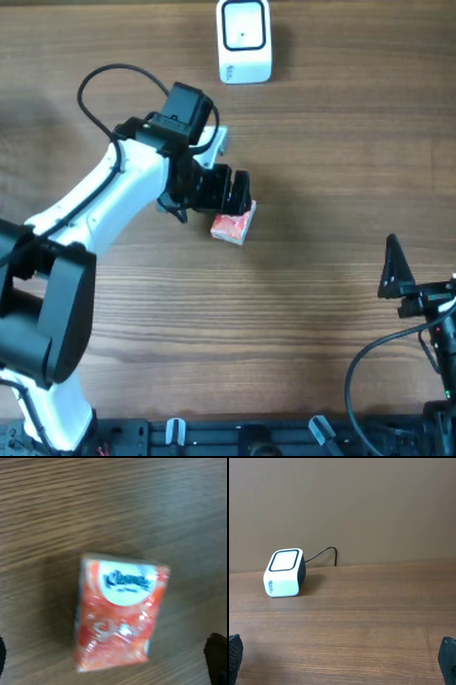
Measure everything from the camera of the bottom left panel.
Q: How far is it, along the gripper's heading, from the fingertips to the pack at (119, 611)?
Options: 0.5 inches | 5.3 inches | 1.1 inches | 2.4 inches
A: 1.1 inches
